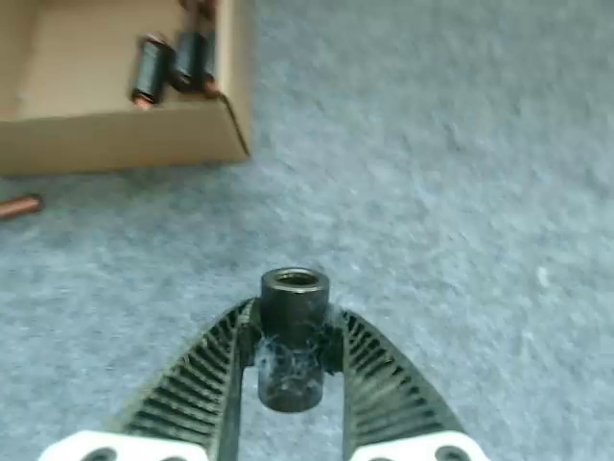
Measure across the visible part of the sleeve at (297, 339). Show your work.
True size ≈ 3.8 cm
Opposite edges: (291, 412), (304, 269)
Size in the image = √((304 − 291)² + (412 − 269)²) = 144 px
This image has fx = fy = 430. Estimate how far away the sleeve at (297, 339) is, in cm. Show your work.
Depth = focal length × true size / size in the image = 430 × 3.8 / 144 = 11.3 cm
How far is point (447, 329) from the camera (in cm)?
20.6
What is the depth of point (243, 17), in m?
0.264
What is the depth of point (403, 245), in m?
0.224
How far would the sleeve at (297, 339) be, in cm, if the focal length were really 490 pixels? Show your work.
Depth = focal length × true size / size in the image = 490 × 3.8 / 144 = 12.9 cm
